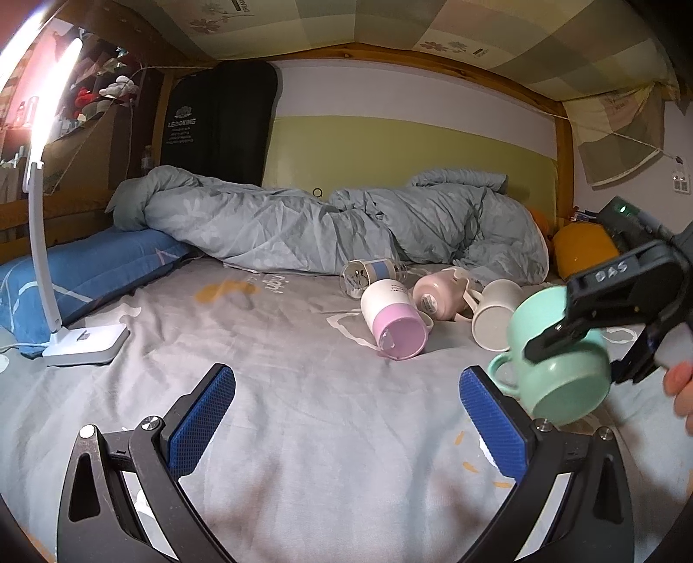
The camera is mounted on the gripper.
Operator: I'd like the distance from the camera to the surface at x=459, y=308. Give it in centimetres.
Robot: about 39 cm
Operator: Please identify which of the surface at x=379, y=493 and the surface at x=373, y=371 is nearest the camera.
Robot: the surface at x=379, y=493
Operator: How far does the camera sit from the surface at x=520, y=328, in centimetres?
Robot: about 19 cm
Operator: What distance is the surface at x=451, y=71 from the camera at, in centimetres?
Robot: about 81 cm
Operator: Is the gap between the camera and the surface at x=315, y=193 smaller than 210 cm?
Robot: yes
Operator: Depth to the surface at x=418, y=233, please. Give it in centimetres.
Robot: about 72 cm
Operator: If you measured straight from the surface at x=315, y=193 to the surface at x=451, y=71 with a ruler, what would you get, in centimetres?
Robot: about 85 cm
